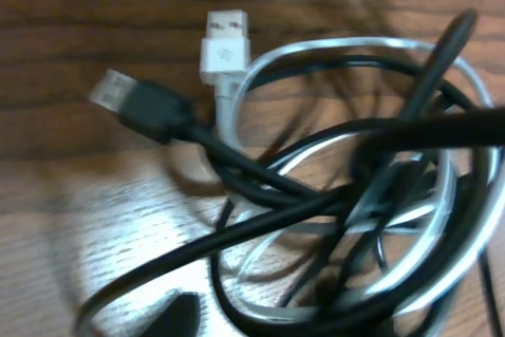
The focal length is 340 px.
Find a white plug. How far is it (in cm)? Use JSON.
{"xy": [226, 43], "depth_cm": 9.3}
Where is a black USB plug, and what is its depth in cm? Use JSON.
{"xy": [153, 110], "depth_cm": 9.0}
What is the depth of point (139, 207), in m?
0.125
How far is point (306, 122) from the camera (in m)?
0.145
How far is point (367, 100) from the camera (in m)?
0.155
